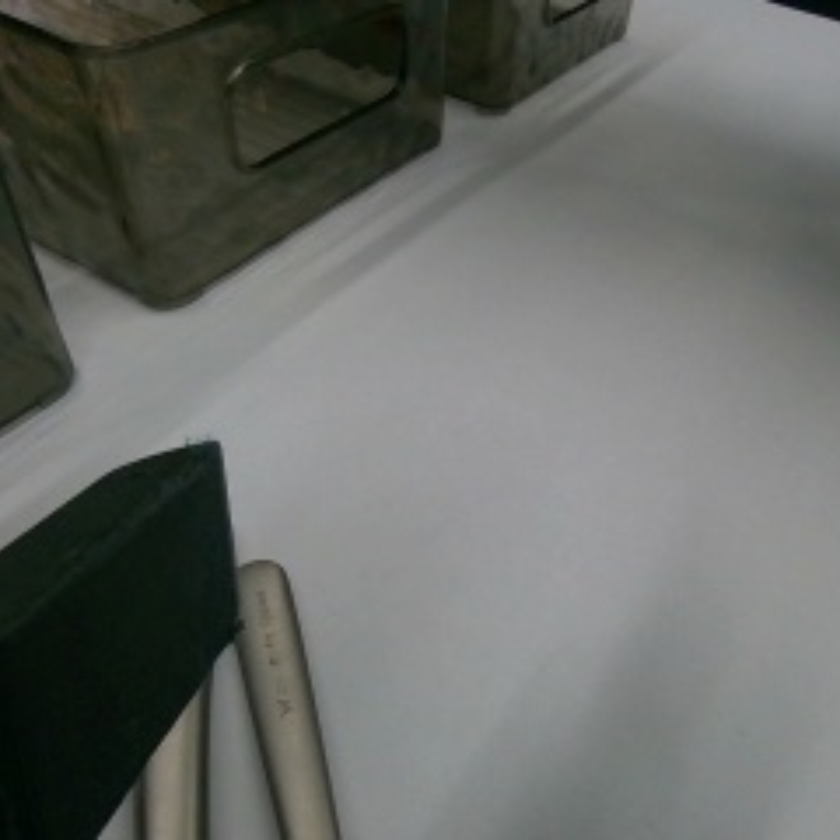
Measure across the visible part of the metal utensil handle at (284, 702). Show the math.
Real span ≈ 1.1 cm
Endpoints: (253, 708), (312, 697)
Span in the image = sqrt((312 - 253)^2 + (708 - 697)^2) = 60 px
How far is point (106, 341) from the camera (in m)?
0.220
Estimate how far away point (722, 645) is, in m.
0.178
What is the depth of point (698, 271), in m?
0.285
